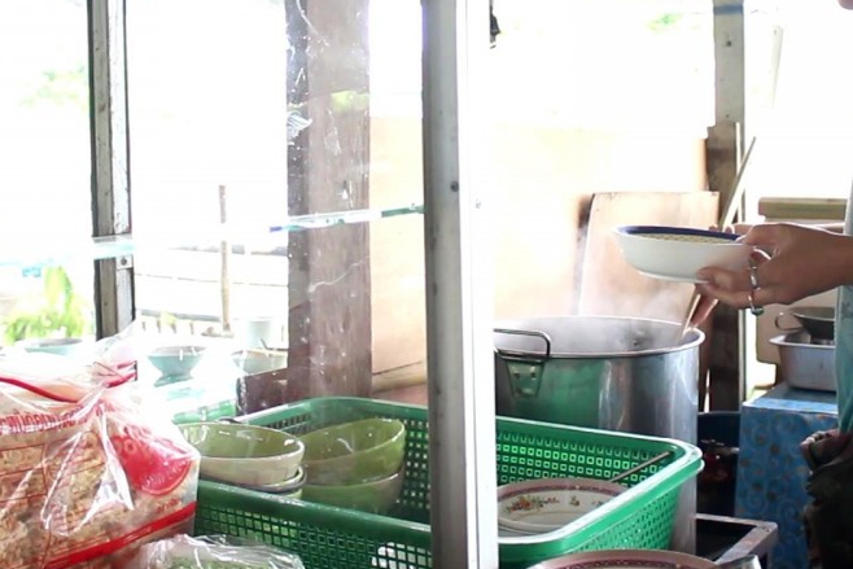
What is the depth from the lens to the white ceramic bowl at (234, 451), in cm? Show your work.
Opposite edges: (180, 430), (305, 447)
Physical size across the view ≈ 16.1 cm
Apparent size = sqrt((305 - 180)^2 + (447 - 430)^2) = 126 px
Focal length ≈ 1070 px
Depth = focal length * physical size / apparent size = 1070 * 16.1 / 126 = 136.7 cm
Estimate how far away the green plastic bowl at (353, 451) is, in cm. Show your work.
Opposite edges: (303, 457), (405, 446)
Physical size across the view ≈ 13.3 cm
Apparent size = sqrt((405 - 303)^2 + (457 - 446)^2) = 103 px
Depth = focal length * physical size / apparent size = 1070 * 13.3 / 103 = 138.2 cm
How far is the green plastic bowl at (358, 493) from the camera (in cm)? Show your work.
Opposite edges: (301, 498), (403, 486)
Physical size across the view ≈ 12.4 cm
Apparent size = sqrt((403 - 301)^2 + (498 - 486)^2) = 103 px
Depth = focal length * physical size / apparent size = 1070 * 12.4 / 103 = 128.8 cm
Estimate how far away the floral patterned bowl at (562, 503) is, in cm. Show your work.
Opposite edges: (498, 501), (627, 488)
Physical size across the view ≈ 16.9 cm
Apparent size = sqrt((627 - 498)^2 + (501 - 488)^2) = 130 px
Depth = focal length * physical size / apparent size = 1070 * 16.9 / 130 = 139.1 cm
